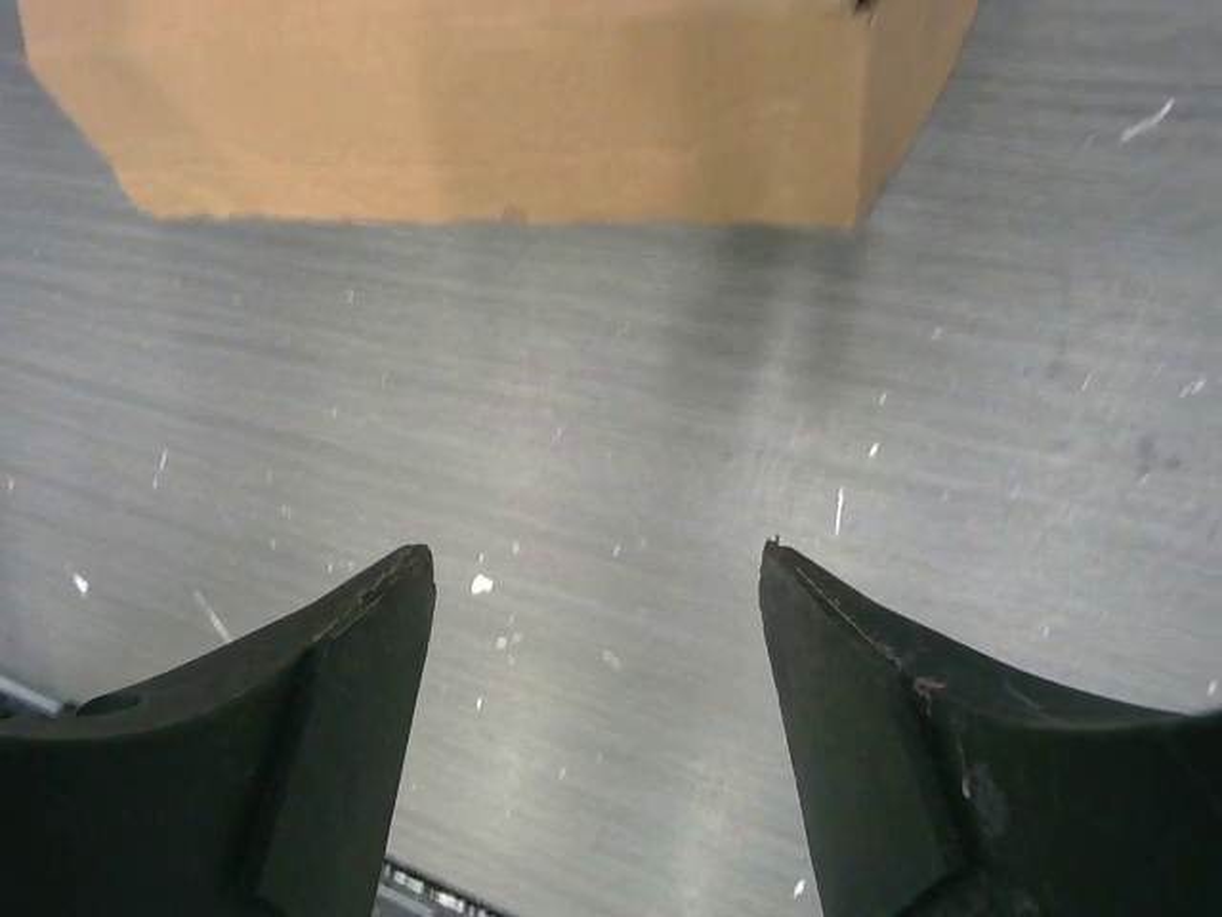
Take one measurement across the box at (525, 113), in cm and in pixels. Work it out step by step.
Real size ≈ 27.0 cm
Opposite edges: (67, 113), (927, 113)
Size in the image = 927 − 67 = 860 px
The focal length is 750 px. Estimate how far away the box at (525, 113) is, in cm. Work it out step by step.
Depth = focal length × real size ÷ size in the image = 750 × 27.0 ÷ 860 = 23.5 cm
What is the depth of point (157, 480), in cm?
38.2
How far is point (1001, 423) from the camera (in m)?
0.228
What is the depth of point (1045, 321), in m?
0.215
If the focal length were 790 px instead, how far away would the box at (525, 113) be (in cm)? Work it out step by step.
Depth = focal length × real size ÷ size in the image = 790 × 27.0 ÷ 860 = 24.8 cm
